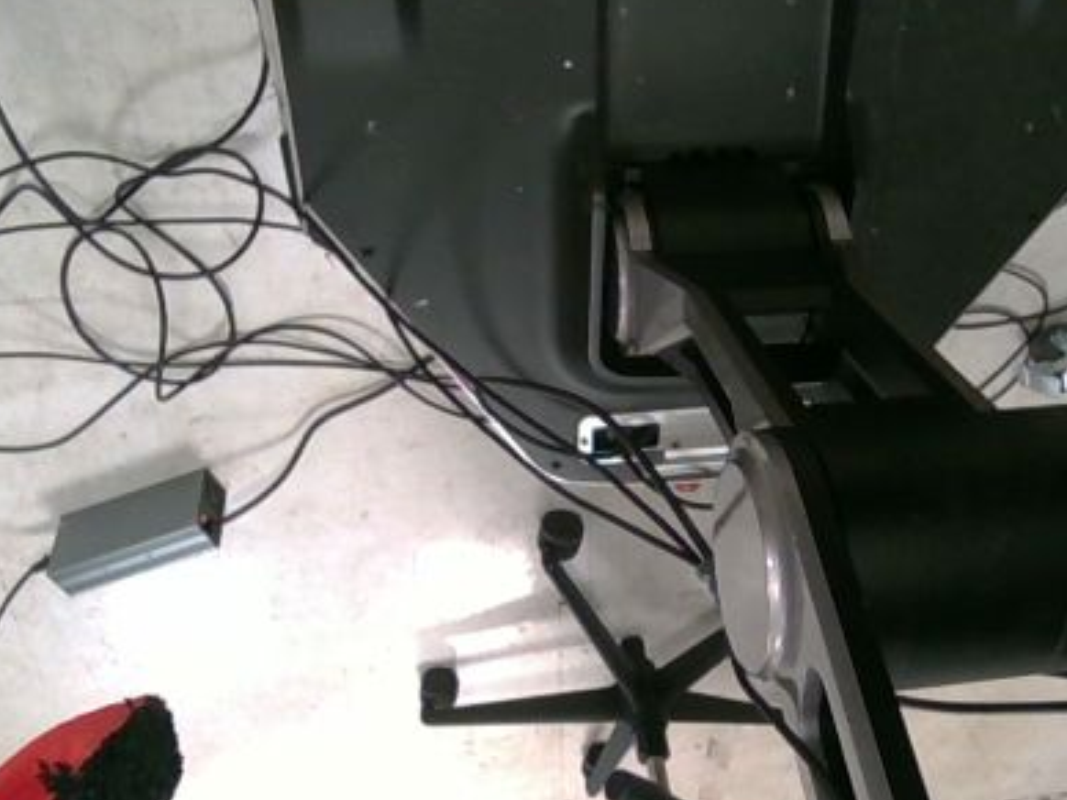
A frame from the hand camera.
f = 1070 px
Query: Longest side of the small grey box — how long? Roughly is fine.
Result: about 0.2 m
